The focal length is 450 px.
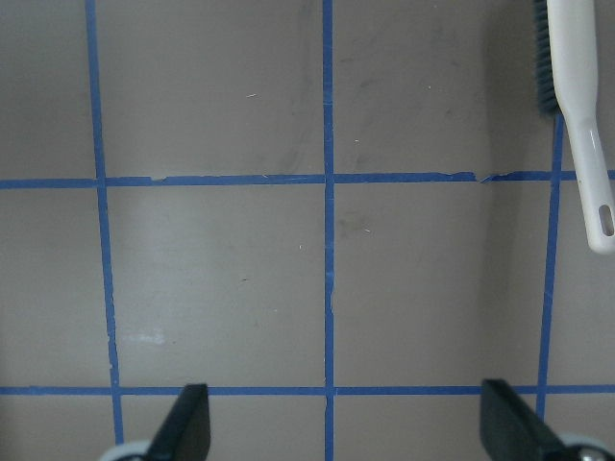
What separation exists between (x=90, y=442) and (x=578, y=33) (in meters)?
0.666

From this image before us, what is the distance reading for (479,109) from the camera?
458 mm

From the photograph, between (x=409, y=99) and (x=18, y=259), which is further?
(x=18, y=259)

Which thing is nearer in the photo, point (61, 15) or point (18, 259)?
point (61, 15)

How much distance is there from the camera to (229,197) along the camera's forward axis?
1.564 ft

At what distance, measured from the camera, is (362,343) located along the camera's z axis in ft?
1.629

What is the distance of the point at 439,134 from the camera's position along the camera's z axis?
1.519ft

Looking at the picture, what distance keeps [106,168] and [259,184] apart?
0.541 feet

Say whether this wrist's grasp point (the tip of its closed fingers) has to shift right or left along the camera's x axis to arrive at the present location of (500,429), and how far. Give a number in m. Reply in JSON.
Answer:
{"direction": "right", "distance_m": 0.044}

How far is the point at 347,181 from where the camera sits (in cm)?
47.2

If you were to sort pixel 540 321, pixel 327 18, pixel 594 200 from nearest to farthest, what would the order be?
pixel 594 200 → pixel 327 18 → pixel 540 321

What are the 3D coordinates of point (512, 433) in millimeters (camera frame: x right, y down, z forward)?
(56, 55, 122)

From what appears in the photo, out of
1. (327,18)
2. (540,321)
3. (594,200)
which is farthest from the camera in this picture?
(540,321)

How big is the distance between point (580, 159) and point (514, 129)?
7.9cm

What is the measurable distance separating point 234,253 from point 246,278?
3.0 cm

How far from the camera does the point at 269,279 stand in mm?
488

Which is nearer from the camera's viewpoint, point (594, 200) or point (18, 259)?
point (594, 200)

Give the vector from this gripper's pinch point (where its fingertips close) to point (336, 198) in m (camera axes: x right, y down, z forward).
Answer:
(0.017, -0.094, 0.314)

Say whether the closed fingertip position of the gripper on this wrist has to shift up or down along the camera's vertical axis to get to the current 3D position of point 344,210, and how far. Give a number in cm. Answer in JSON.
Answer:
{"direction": "up", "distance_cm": 8.1}

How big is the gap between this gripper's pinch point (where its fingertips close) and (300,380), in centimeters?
36.2

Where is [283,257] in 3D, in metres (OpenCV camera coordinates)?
(-0.027, 0.028, 0.485)

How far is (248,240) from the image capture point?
1.584ft

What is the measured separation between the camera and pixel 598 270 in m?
0.479

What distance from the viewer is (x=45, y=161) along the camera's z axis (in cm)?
47.5

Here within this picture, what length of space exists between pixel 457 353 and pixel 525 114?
26.5 centimetres

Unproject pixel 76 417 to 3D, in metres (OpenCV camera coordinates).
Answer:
(-0.271, 0.216, 0.517)

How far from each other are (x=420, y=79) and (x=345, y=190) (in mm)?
136
